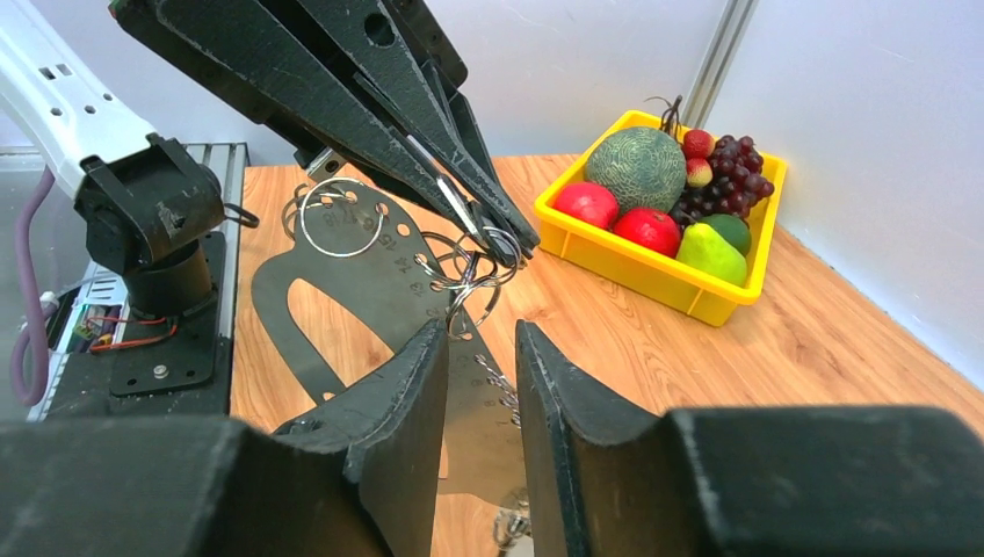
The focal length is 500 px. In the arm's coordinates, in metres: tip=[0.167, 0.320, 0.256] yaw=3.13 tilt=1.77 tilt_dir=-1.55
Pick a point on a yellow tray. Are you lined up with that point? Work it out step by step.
Yellow tray: pixel (695, 293)
Spot straight below the gripper: below the image
Offset right in the image ≈ 0.244 m
Offset up in the image ≈ 0.282 m
Image right, in the arm's axes = (cos(yaw), sin(yaw)) = (cos(3.13), sin(3.13)) = (-1.000, 0.012)
Image up, in the arm's axes = (-sin(yaw), cos(yaw)) = (-0.012, -1.000)
Move = offset right × image right + offset up × image up = 0.244 × (-1.000, 0.012) + 0.282 × (-0.012, -1.000) = (-0.247, -0.279) m
Target = tip + move = (0.167, 0.320) + (-0.247, -0.279) = (-0.080, 0.041) m
Length of the move = √((-0.247)² + (-0.279)²) = 0.373 m
Lined up (within 0.02 m)? 0.373 ≥ 0.02, so no
